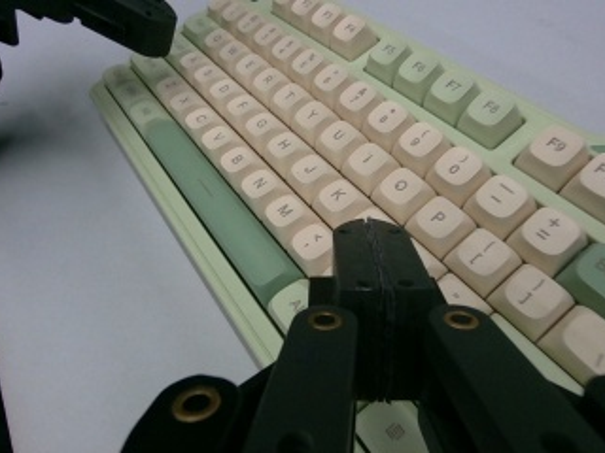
### Looking at the space bar near (x=265, y=267), how wide is it in millimetres? No need to be exact. Spell it out.
Seventeen millimetres

### which one is more distant the space bar near (x=265, y=267) or the keyboard near (x=301, y=125)
The keyboard

